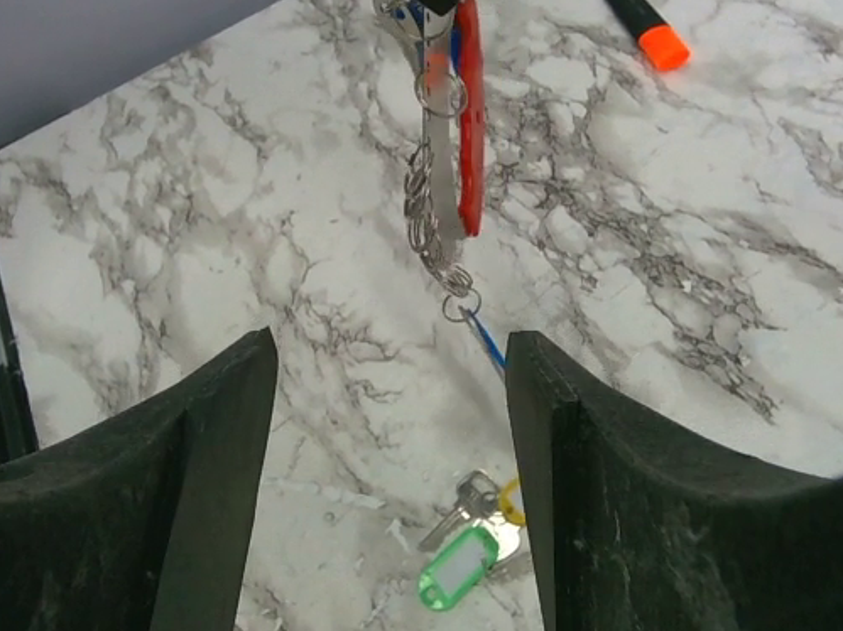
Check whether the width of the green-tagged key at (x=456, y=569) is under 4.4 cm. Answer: yes
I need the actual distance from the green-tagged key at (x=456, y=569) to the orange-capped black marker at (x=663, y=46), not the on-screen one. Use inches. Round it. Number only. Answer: 15
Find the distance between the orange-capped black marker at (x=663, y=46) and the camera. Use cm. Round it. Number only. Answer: 49
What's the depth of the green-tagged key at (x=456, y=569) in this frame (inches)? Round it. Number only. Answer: 13
